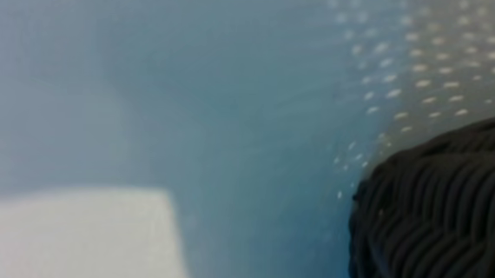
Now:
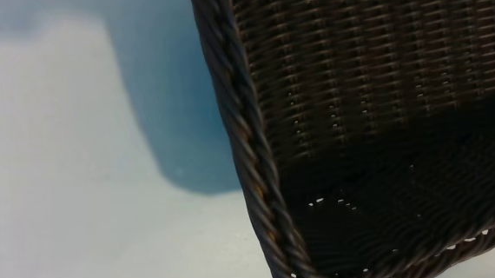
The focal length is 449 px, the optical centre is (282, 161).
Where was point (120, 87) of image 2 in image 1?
out of view
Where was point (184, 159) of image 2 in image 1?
out of view
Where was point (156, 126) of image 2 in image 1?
out of view
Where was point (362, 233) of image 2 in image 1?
out of view
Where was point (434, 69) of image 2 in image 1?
out of view
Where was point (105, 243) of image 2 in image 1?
out of view
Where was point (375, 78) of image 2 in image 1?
out of view
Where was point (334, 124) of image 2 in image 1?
out of view
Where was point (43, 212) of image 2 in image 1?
out of view
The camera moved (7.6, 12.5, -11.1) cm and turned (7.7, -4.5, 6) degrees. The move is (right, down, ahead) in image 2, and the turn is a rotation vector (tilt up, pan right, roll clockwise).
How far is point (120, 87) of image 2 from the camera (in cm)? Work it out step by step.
Match in image 1: out of view, so can't triangulate
Depth by eye: about 18.3 cm
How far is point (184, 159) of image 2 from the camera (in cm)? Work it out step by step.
Match in image 1: out of view, so can't triangulate
Depth by eye: about 20.0 cm
